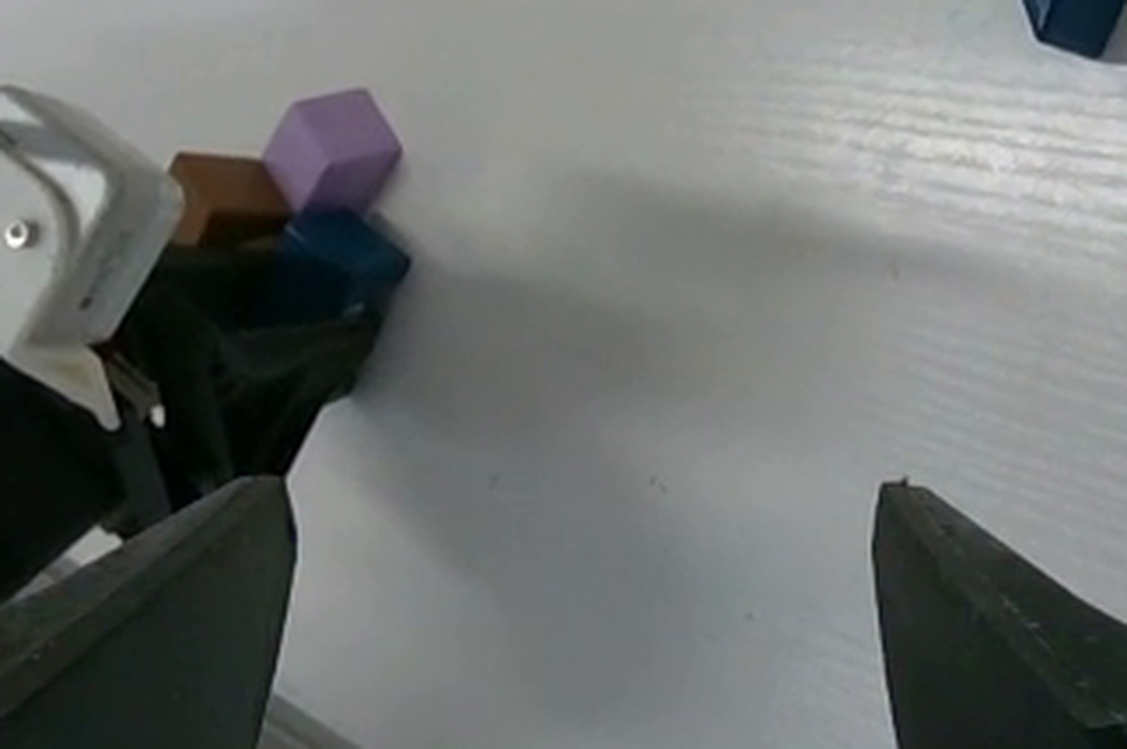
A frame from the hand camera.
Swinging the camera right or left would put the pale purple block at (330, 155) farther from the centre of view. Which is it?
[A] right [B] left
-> [A] right
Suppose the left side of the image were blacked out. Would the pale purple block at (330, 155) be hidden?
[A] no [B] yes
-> [B] yes
